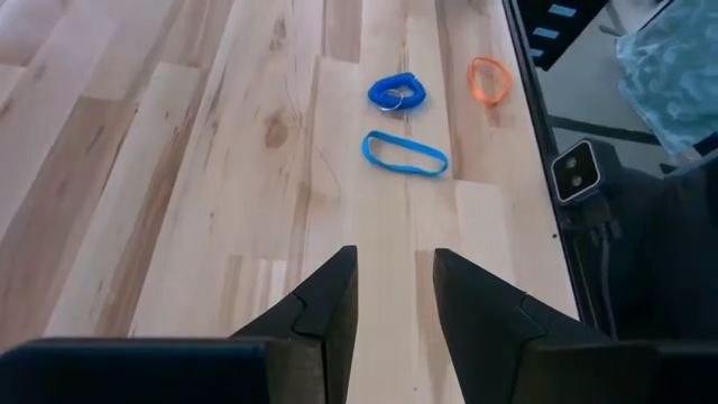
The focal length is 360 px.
I'm teleoperating. How do I nudge the gripper in its own frame to get to the blue coil at (395, 92) in cm? Say it as you would aloud.
right by two centimetres, up by four centimetres and forward by twenty-seven centimetres
